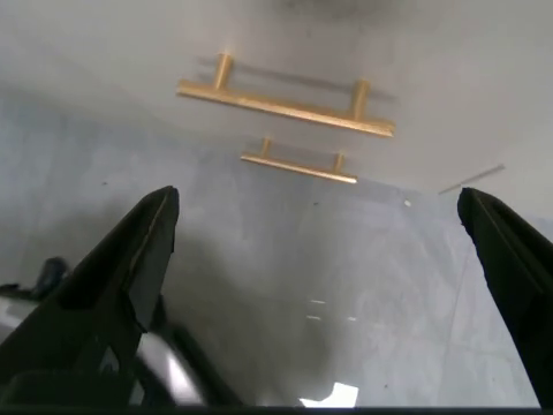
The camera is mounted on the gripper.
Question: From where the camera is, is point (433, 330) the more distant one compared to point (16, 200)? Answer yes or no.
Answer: No.

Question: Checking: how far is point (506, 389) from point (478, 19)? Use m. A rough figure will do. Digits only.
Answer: 0.65

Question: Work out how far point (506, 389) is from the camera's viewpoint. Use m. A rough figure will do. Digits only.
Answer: 0.60

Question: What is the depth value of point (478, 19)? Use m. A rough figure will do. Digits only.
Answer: 0.16

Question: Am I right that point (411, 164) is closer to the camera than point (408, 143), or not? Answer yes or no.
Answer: No.

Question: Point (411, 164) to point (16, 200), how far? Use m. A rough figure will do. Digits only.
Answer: 0.74

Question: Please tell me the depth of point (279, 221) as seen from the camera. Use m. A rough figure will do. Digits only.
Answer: 0.68

